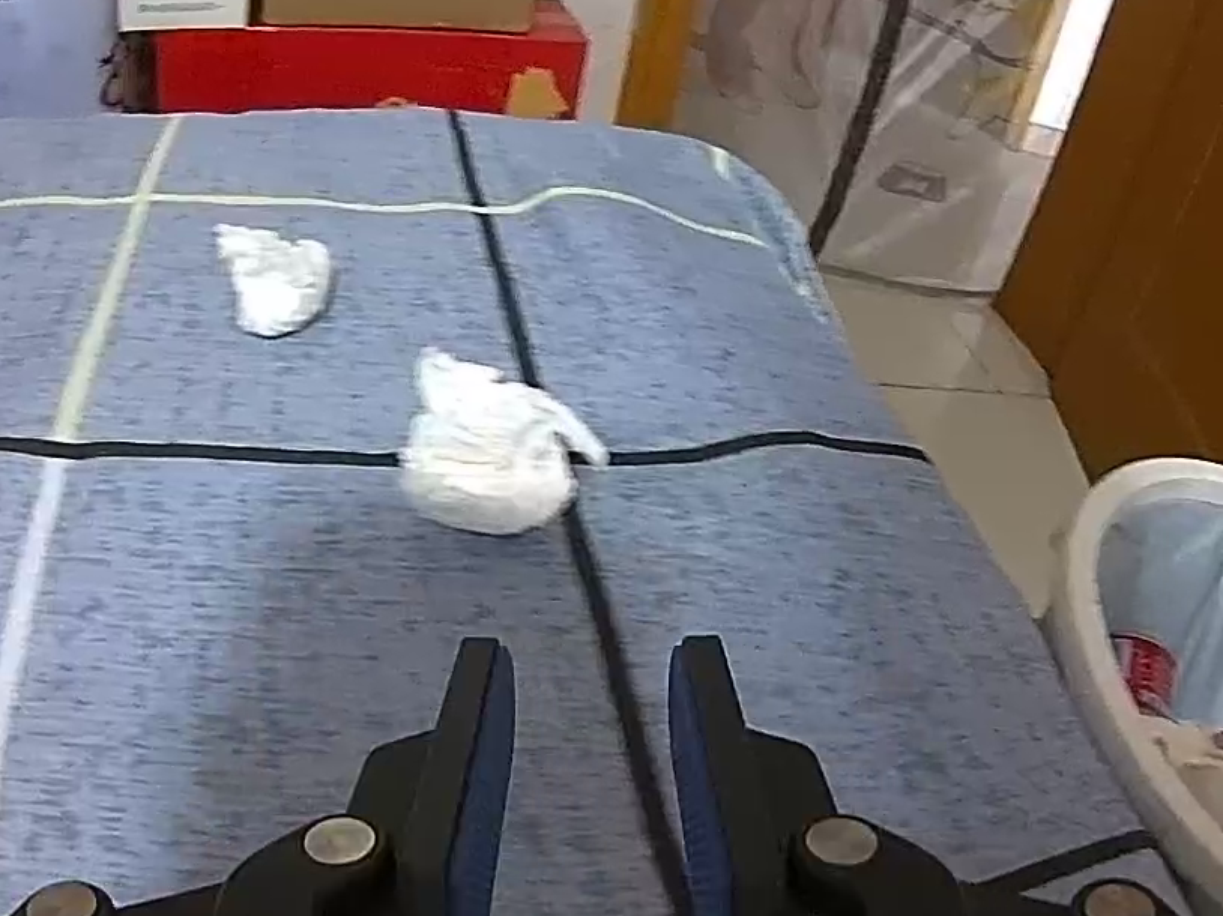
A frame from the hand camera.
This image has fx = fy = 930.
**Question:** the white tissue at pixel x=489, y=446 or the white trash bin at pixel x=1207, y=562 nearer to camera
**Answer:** It looks like the white tissue is nearer.

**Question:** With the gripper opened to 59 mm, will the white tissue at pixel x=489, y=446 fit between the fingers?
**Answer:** yes

